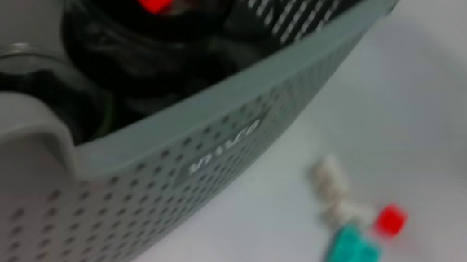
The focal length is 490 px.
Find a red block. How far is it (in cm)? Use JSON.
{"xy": [389, 222], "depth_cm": 36.9}
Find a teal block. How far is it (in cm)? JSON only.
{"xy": [354, 257], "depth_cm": 33.7}
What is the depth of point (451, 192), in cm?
43.2
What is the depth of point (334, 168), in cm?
37.0
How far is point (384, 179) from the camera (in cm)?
40.6
